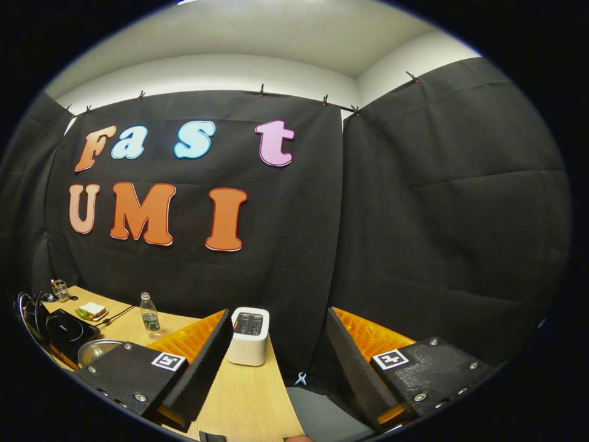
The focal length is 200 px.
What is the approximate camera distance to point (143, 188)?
0.686 metres

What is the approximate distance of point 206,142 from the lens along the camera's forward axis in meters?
0.773

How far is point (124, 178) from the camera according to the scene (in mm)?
662

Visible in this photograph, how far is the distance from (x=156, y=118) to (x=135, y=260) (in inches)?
34.21

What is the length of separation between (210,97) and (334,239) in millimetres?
1095

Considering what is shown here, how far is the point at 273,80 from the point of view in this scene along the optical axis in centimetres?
151.1

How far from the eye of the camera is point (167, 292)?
0.713 m

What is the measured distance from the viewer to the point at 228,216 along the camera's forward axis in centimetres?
78.7

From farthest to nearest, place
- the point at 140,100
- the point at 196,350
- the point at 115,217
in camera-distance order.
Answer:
the point at 140,100 > the point at 115,217 > the point at 196,350

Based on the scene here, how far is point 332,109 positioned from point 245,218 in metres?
0.846

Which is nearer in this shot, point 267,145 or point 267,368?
point 267,368

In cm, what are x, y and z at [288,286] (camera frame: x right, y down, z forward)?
(-2.5, 32.9, 83.3)

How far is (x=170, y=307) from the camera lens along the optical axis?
2.330 feet

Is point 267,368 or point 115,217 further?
point 115,217

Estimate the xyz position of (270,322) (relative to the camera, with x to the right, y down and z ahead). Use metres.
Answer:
(-0.103, 0.546, 0.817)

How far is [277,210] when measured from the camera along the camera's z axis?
83.8cm

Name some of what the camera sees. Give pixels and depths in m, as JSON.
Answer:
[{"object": "toaster", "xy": [248, 336], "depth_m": 0.421}]

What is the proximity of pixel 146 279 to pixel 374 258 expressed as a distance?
3.267ft
